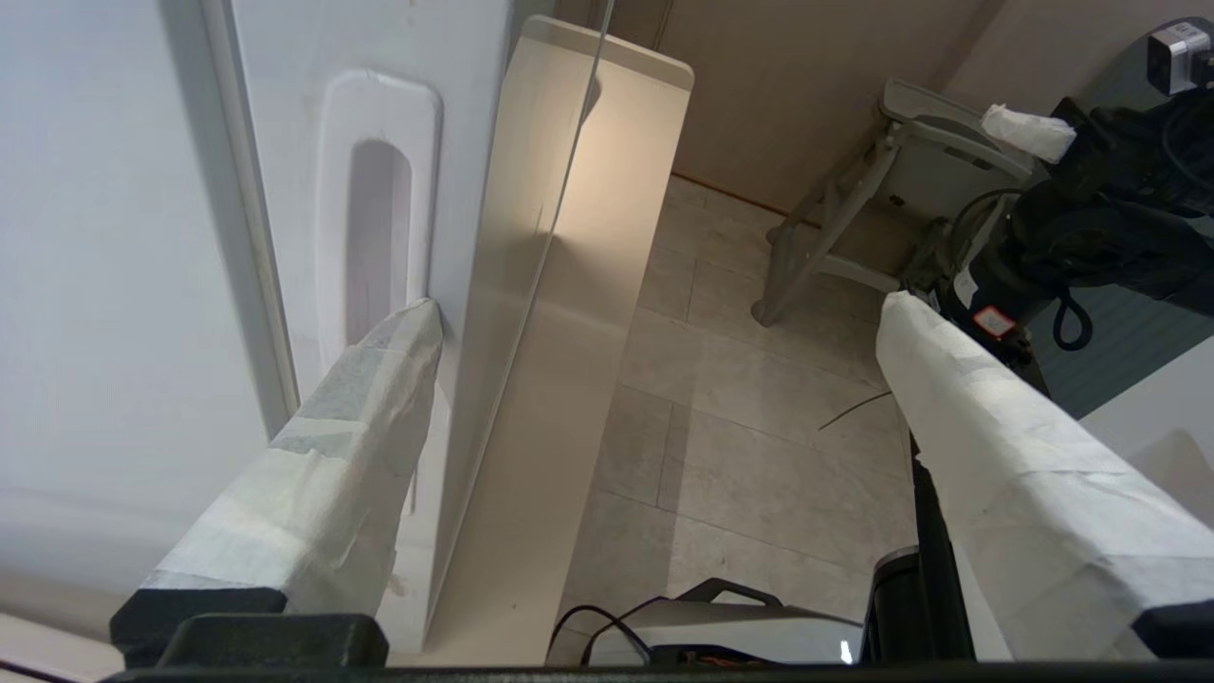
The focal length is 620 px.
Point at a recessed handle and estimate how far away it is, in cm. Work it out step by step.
Pixel: (375, 228)
Endpoints: (317, 218), (430, 227)
Apparent size = √((430 - 317)² + (227 - 218)²) = 113 px
True size ≈ 2.4 cm
Depth = focal length · true size / apparent size = 620 · 2.4 / 113 = 13.2 cm
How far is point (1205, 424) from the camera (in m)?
0.344
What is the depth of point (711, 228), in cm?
197.6
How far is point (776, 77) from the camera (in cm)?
172.8
